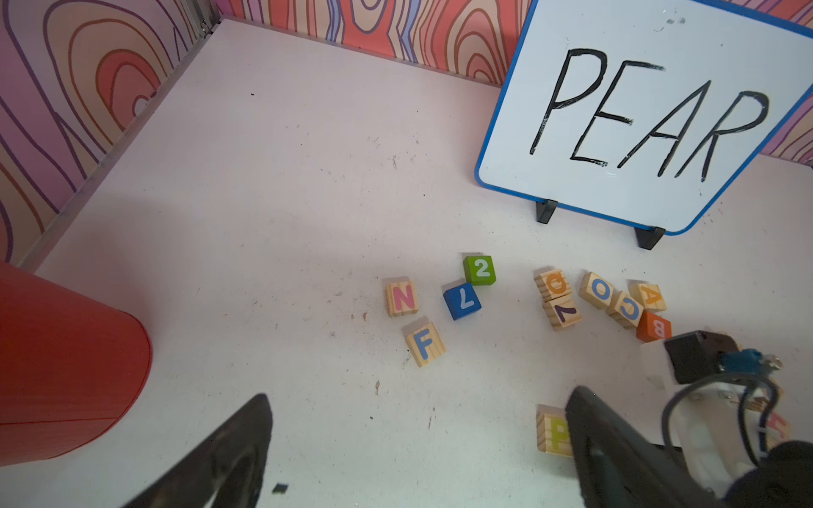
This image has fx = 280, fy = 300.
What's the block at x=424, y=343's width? 3.1 centimetres.
